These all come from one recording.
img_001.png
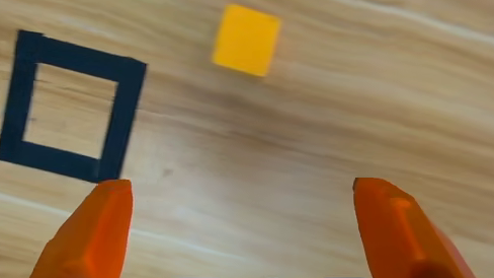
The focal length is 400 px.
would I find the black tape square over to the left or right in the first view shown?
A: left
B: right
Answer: A
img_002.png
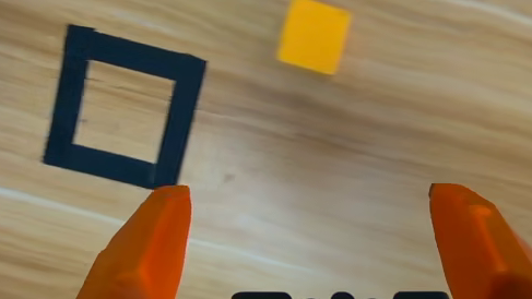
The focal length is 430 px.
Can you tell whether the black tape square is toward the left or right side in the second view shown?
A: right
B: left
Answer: B
